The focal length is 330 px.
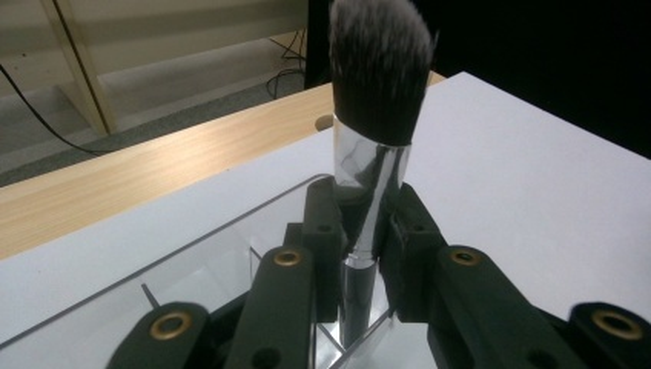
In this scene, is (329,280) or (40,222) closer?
(329,280)

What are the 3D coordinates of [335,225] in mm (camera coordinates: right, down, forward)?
(2, 10, 80)

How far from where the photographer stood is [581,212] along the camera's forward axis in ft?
1.002

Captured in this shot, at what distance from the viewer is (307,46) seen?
50.23 inches

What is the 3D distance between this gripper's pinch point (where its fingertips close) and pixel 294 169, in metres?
0.189

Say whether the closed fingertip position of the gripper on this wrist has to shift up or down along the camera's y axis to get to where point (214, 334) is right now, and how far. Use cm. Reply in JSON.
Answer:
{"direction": "down", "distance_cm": 2.1}

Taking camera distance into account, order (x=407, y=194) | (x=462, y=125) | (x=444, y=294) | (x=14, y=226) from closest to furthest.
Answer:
(x=444, y=294), (x=407, y=194), (x=14, y=226), (x=462, y=125)

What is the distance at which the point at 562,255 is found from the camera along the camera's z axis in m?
0.265

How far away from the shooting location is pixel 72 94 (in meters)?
1.186

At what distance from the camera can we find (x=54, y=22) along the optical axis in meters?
0.984

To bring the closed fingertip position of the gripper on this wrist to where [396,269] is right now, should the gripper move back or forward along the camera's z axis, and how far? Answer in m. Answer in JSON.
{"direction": "back", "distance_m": 0.031}

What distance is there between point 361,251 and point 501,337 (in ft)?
0.144

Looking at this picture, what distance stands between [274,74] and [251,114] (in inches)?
60.86

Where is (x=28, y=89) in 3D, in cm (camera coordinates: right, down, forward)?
(-92.7, -29.4, 103.0)

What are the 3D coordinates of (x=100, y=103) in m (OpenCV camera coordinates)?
(-0.828, -0.296, 1.213)

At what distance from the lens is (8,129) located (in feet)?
3.573

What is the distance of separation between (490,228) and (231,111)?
4.814 feet

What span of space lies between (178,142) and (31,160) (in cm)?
121.7

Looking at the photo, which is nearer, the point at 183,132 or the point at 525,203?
the point at 525,203

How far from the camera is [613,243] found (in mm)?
282

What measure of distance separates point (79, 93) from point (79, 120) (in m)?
0.152

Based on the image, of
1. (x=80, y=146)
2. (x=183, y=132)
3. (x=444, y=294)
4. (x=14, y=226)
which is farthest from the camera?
(x=80, y=146)

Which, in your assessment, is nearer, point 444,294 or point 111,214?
point 444,294

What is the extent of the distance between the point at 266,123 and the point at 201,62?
4.480ft

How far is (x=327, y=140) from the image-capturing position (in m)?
0.336

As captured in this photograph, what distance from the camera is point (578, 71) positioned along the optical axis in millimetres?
767

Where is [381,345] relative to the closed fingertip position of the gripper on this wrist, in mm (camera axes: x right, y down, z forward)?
(23, 88, 84)
